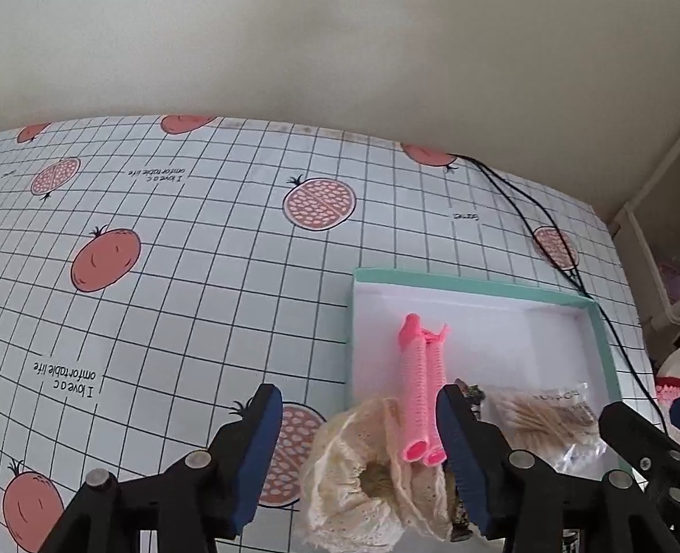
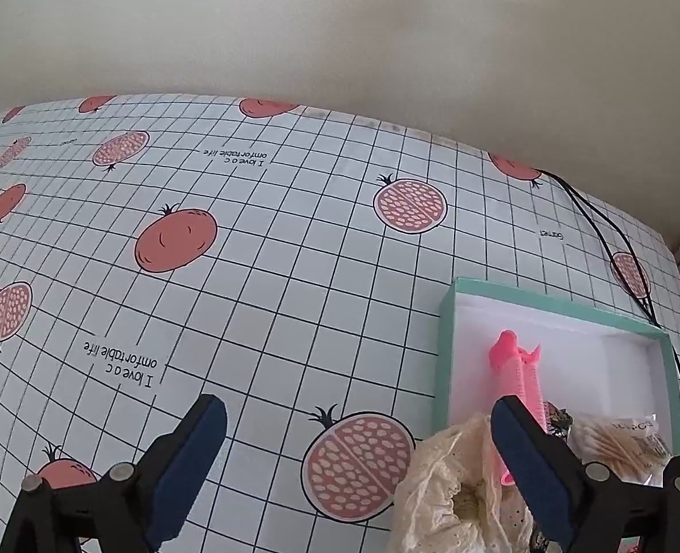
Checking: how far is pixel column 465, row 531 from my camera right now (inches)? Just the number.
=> 4.9
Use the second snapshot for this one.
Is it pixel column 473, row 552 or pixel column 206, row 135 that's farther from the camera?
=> pixel column 206, row 135
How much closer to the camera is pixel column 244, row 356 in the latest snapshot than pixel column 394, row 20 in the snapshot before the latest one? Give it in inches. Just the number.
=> 4.1
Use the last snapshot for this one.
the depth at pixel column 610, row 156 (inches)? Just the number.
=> 13.8
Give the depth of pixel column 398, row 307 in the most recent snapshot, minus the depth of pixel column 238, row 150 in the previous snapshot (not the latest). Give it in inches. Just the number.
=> -4.2
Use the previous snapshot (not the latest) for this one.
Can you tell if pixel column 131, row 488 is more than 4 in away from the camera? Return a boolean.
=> false
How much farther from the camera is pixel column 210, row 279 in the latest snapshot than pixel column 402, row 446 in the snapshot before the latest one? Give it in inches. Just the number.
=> 3.4
